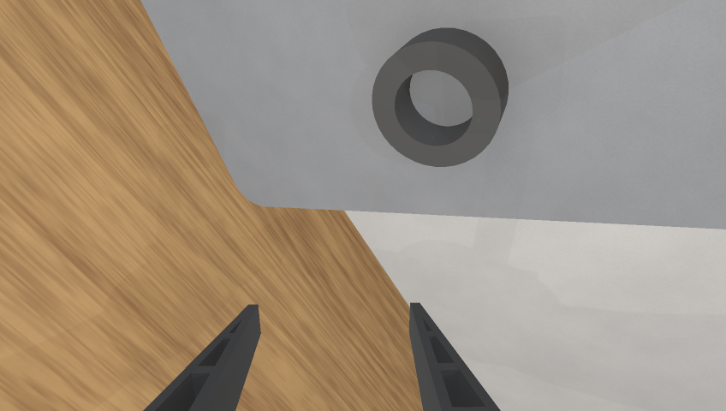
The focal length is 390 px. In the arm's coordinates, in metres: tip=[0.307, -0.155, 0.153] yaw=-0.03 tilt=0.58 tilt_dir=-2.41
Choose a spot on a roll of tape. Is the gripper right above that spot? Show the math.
Roll of tape: pixel (459, 62)
Where the gripper would land: (400, 208)
Offset right in the picture ≈ 0.023 m
Offset up in the picture ≈ 0.092 m
Picture right, in the arm's axes = (cos(yaw), sin(yaw)) = (cos(-0.03), sin(-0.03)) = (1.000, -0.030)
Picture up, in the arm's axes = (-sin(yaw), cos(yaw)) = (0.030, 1.000)
Move = offset right · picture right + offset up · picture up = 0.023 · (1.000, -0.030) + 0.092 · (0.030, 1.000) = (0.026, 0.091) m
Target = tip + move = (0.307, -0.155) + (0.026, 0.091) = (0.333, -0.064) m
Distance to move = √(0.026² + 0.091²) = 0.095 m
Lined up (within 0.02 m)? 0.095 ≥ 0.02, so no
